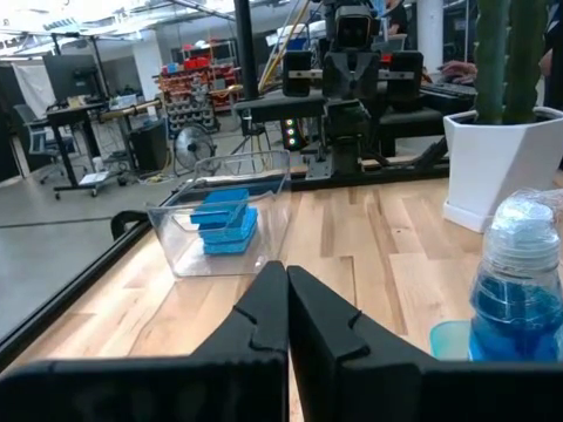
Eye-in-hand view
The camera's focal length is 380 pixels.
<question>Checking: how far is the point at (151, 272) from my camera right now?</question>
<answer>52.8 centimetres</answer>
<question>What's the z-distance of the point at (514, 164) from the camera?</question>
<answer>47.7 centimetres</answer>
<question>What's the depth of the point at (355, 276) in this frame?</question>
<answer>45.0 centimetres</answer>
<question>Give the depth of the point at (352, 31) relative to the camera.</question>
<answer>52.0 centimetres</answer>
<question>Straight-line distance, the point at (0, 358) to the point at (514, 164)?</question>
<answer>62.9 centimetres</answer>
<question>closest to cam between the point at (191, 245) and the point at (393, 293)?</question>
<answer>The point at (393, 293)</answer>
